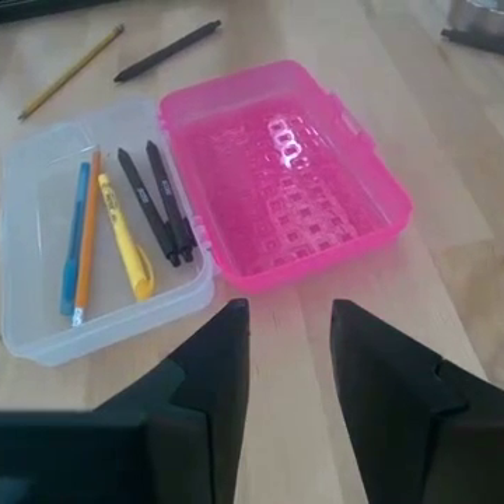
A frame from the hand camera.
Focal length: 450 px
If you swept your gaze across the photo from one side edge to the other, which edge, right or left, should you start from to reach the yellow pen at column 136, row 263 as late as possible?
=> Right.
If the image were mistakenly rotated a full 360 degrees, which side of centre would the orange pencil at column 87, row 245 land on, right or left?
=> Left.
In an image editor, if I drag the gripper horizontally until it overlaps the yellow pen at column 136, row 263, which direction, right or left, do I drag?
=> Left.
